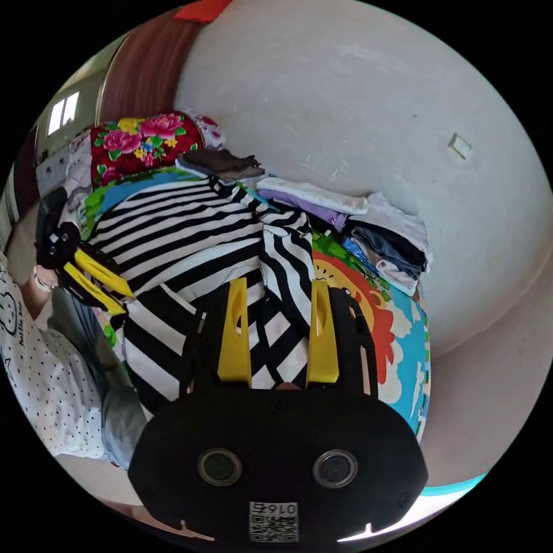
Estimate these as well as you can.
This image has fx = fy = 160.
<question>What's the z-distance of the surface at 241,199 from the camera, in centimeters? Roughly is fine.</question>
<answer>62</answer>
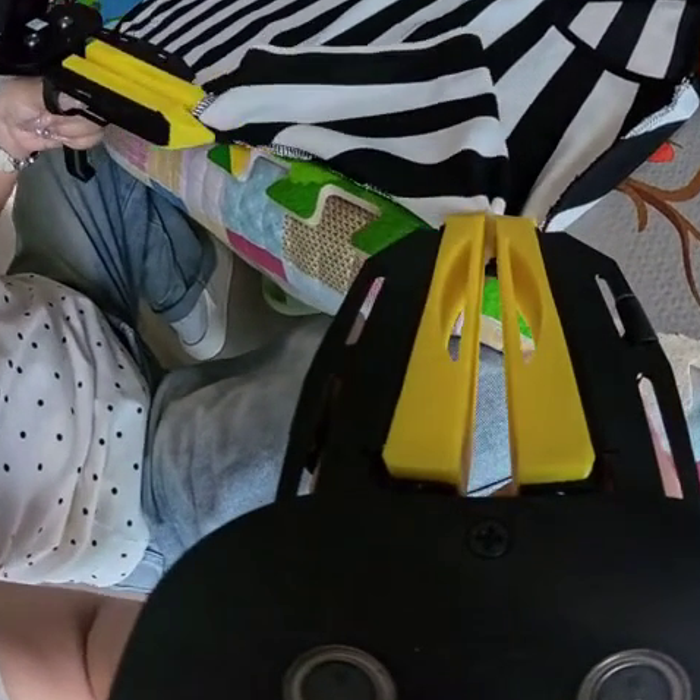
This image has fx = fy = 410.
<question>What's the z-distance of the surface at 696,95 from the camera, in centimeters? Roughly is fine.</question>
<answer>19</answer>
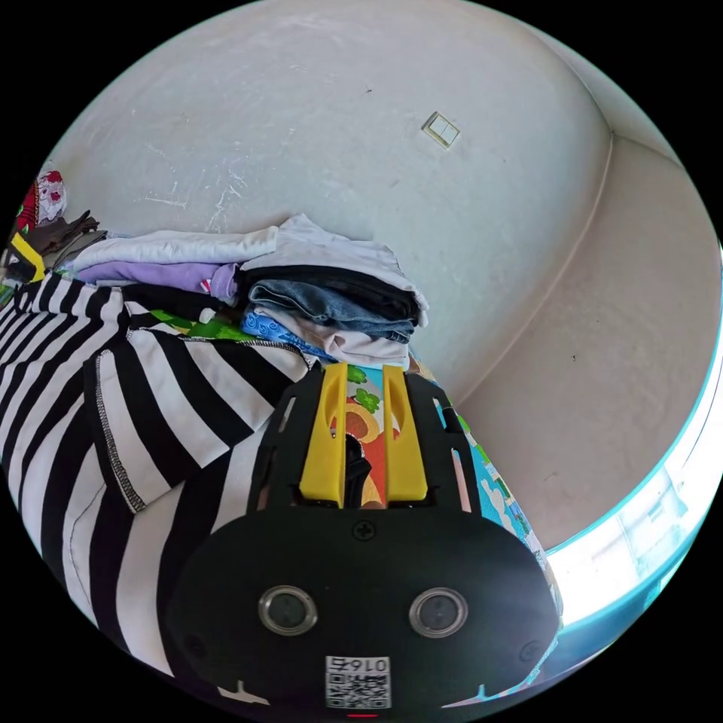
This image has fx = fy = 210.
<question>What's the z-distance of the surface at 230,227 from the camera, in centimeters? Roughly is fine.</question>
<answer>51</answer>
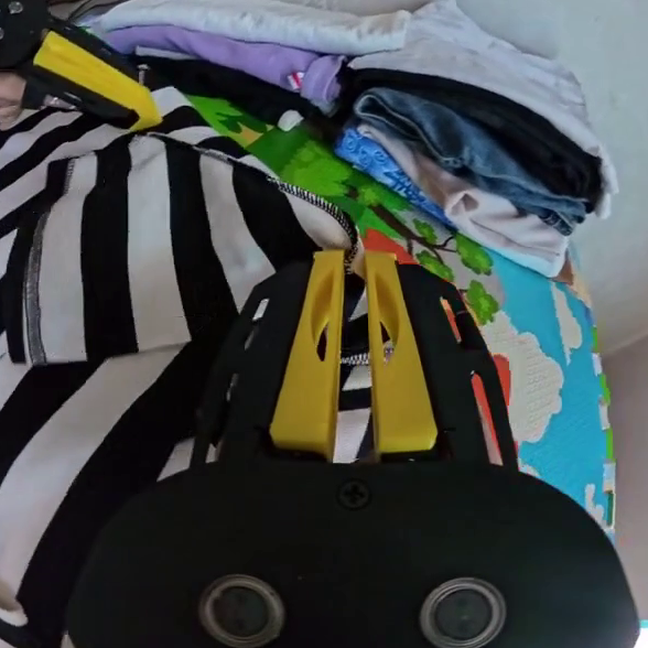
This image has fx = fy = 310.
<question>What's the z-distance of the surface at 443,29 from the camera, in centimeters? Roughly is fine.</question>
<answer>31</answer>
